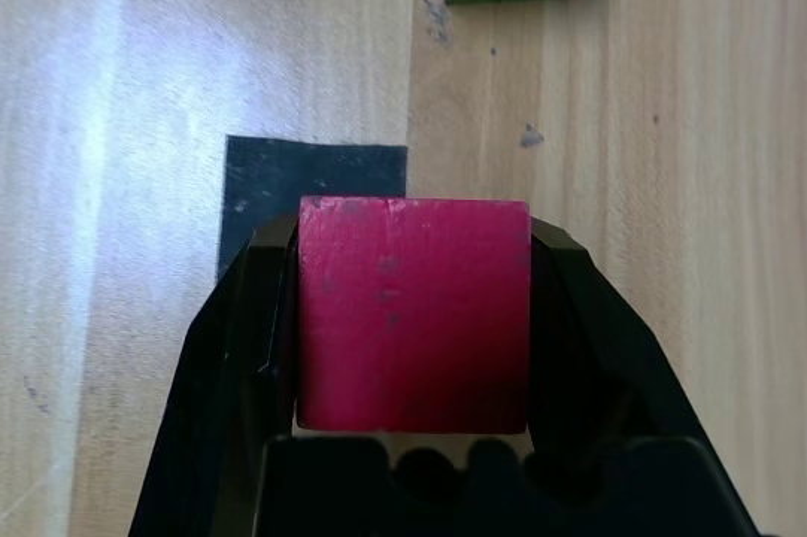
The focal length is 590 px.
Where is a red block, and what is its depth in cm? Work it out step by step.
Pixel: (415, 285)
Endpoints: (412, 431), (415, 200)
Span in pixels = sqrt((415 - 412)**2 + (431 - 200)**2) = 231 px
Physical span ~ 4.0 cm
Distance = focal length * physical span / span in pixels = 590 * 4.0 / 231 = 10.2 cm
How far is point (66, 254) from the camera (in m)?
0.154
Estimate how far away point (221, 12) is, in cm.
16.5
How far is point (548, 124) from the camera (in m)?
0.169
